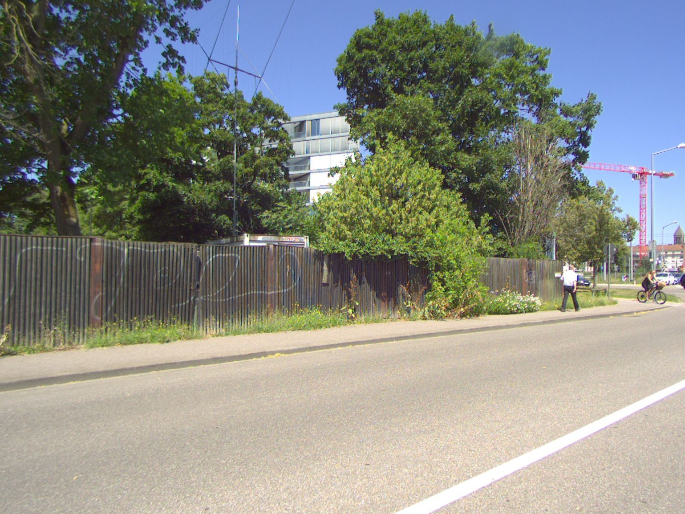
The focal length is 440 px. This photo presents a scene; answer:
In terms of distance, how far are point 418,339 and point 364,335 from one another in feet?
3.94

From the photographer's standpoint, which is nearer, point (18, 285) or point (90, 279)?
point (18, 285)

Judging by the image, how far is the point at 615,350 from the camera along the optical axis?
28.5 feet

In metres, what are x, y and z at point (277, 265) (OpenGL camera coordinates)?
(-1.65, -0.22, -11.15)

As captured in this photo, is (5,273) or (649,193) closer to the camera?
(5,273)

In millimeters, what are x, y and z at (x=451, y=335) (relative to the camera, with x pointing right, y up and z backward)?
(2579, -1796, -10485)

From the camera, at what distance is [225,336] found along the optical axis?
363 inches

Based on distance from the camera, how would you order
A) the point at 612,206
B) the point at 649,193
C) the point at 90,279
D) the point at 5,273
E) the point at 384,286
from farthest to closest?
the point at 612,206, the point at 649,193, the point at 384,286, the point at 90,279, the point at 5,273

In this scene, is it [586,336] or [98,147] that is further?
[98,147]

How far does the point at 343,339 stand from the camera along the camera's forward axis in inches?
366

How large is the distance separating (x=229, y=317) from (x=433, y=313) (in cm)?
684

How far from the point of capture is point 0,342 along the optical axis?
7201mm

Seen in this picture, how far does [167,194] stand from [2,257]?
19.6 metres

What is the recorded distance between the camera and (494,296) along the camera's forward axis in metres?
15.7

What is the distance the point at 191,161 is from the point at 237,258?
21.2 metres

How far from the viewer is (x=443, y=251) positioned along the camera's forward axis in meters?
15.4

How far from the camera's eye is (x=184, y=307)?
9.64 metres

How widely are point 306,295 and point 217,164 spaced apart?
19759 millimetres

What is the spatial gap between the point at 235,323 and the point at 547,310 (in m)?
11.6

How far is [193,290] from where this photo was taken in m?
9.80

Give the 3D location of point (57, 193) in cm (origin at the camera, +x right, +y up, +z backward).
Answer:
(-1050, 226, -1573)

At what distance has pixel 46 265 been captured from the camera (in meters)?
8.01

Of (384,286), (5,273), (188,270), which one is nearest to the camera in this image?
(5,273)
